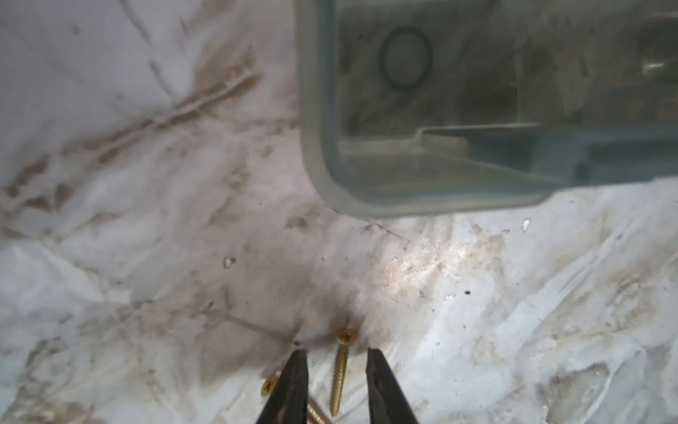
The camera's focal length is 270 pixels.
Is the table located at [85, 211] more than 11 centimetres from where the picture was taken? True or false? false
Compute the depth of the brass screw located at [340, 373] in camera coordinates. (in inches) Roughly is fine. 4 inches
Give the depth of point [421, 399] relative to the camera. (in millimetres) 114 millimetres
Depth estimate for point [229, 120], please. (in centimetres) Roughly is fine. 8 centimetres
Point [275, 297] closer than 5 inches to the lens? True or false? true
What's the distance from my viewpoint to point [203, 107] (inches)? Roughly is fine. 3 inches
